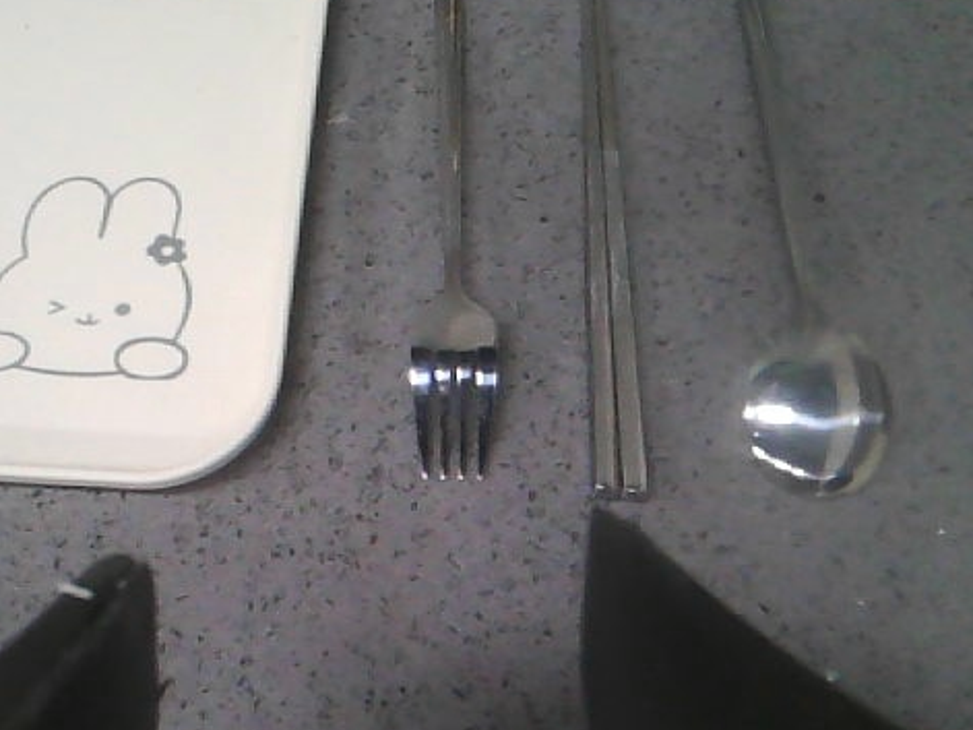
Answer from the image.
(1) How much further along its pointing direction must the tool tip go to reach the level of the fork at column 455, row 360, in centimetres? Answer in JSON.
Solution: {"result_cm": 16.6}
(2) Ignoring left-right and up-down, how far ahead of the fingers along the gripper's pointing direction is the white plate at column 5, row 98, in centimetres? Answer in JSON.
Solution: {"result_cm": 25.0}
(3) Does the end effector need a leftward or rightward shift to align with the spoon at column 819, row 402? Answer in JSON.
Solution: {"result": "right"}
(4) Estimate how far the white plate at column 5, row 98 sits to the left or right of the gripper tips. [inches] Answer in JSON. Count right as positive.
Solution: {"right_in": -4.8}
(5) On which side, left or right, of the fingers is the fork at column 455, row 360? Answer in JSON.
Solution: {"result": "right"}
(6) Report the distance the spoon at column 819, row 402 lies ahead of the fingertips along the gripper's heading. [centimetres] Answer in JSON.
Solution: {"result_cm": 15.5}
